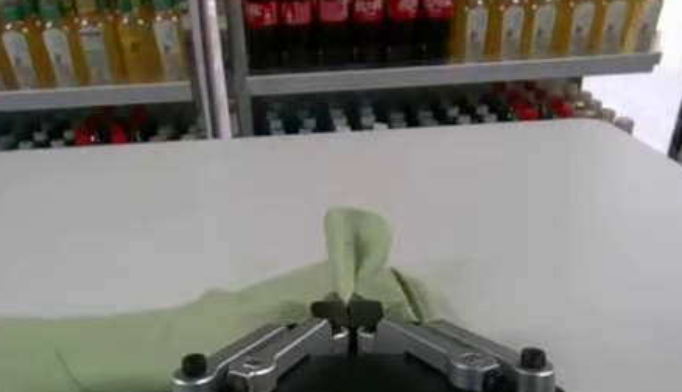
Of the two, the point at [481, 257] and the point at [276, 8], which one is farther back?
point at [276, 8]
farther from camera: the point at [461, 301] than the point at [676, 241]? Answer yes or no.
no
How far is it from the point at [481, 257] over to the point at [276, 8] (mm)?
821
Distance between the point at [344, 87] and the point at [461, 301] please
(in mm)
823
